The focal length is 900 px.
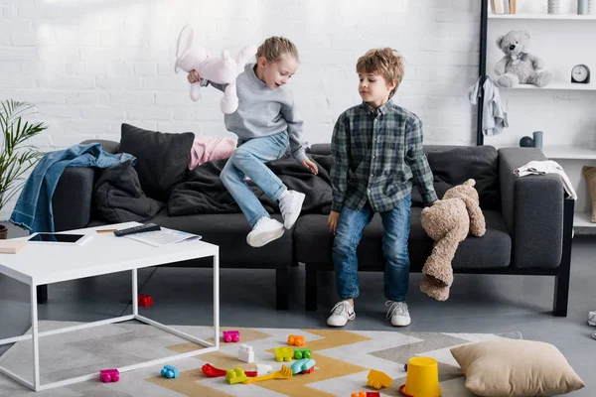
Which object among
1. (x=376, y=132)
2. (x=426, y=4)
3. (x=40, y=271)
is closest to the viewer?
(x=40, y=271)

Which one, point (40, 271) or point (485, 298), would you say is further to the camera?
point (485, 298)

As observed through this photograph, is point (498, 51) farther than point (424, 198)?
Yes

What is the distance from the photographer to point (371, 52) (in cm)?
360

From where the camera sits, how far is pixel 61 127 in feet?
17.6

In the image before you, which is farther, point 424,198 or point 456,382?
point 424,198

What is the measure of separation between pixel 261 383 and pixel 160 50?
2836mm

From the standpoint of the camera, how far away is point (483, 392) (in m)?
2.79

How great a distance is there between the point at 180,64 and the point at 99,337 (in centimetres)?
116

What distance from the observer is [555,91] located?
526 cm

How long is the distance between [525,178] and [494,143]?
1.61 m

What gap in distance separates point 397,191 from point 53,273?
1.46m

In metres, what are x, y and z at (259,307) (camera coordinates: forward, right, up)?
(3.84, -0.16, -0.46)

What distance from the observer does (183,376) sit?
3033 millimetres

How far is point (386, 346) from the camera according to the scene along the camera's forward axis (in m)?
3.35

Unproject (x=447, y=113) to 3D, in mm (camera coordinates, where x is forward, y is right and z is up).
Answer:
(5277, 879, 499)

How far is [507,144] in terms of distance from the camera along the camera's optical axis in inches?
209

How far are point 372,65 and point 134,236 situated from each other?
44.8 inches

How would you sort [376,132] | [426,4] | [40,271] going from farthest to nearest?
[426,4] → [376,132] → [40,271]

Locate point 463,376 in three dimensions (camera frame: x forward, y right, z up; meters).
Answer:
(3.04, 0.56, -0.60)

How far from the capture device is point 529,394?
2.82 metres

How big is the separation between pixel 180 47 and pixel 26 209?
963mm

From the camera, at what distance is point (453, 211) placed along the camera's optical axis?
3572mm
